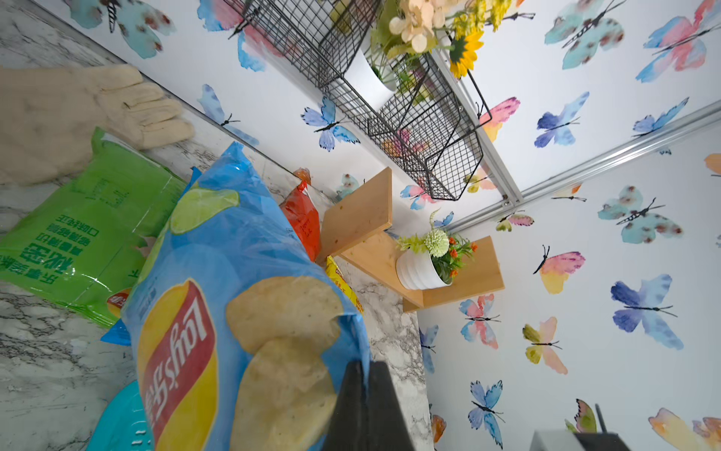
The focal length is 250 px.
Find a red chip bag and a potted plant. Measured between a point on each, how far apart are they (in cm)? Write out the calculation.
Red chip bag: pixel (299, 209), depth: about 46.5 cm
Potted plant: pixel (429, 265), depth: about 61.7 cm
Difference across the image: about 30.2 cm
Depth difference = 61.7 - 46.5 = 15.2 cm
Total distance = sqrt(difference across the image^2 + depth difference^2) = sqrt(30.2^2 + 15.2^2) = 33.8 cm
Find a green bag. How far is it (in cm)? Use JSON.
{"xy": [73, 252], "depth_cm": 25.8}
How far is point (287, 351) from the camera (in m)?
0.096
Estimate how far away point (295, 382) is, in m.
0.090
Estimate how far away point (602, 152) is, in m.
0.677
